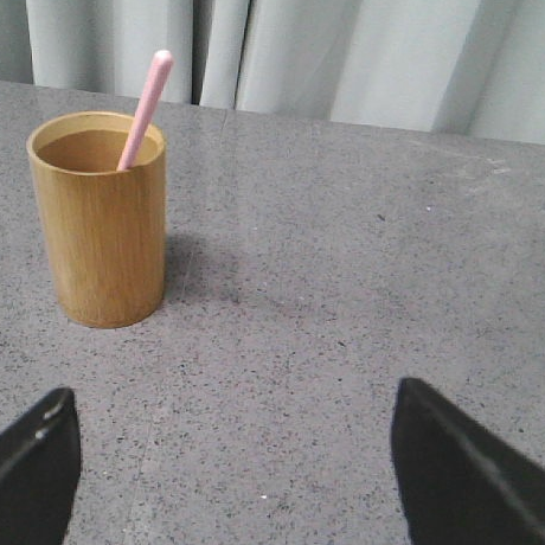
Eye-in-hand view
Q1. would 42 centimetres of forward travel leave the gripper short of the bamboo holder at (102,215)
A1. No

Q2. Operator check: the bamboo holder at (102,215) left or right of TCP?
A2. Left

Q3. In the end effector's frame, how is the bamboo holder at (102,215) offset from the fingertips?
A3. Left: 8.3 centimetres, down: 2.2 centimetres, forward: 23.6 centimetres

